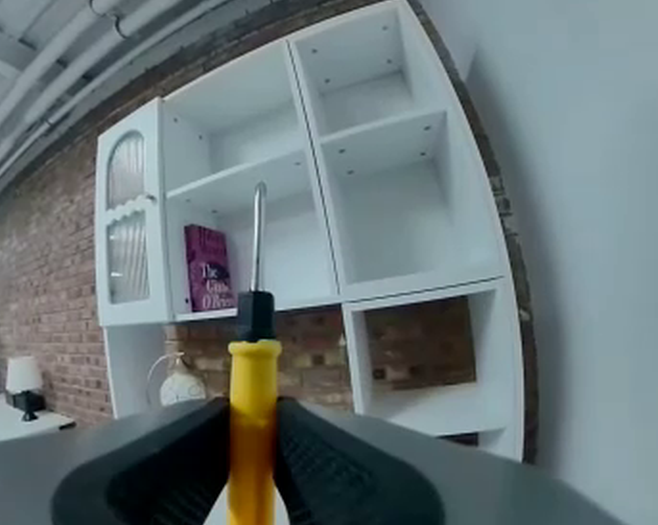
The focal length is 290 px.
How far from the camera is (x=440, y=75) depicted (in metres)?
0.53

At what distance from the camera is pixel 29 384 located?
976 mm

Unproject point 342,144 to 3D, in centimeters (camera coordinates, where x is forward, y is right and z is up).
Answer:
(60.0, 3.4, 25.0)

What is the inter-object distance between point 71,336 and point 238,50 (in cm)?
167.3

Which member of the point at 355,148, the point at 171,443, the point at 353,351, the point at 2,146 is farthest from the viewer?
the point at 2,146

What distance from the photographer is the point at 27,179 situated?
1397mm

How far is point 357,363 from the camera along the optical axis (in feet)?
1.76

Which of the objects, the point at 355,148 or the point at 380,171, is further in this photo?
the point at 380,171

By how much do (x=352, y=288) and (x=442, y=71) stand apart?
479 millimetres

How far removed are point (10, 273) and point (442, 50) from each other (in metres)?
2.94

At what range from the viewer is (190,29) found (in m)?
1.07

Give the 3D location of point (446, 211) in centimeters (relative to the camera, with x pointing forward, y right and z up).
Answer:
(74.9, 30.6, 12.9)

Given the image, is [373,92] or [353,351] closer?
[353,351]

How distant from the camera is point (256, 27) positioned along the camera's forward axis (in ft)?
3.40

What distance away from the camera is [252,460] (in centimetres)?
9.4

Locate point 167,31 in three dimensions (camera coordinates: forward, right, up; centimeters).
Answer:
(97.5, -68.2, 108.1)

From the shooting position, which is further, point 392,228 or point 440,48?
point 440,48

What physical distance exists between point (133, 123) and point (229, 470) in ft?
3.20

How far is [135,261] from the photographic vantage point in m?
0.66

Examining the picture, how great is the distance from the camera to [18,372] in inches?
37.51

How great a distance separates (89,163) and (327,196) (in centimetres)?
150.6

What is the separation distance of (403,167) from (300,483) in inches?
31.30

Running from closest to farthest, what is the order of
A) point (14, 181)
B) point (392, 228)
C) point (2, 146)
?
point (392, 228), point (2, 146), point (14, 181)
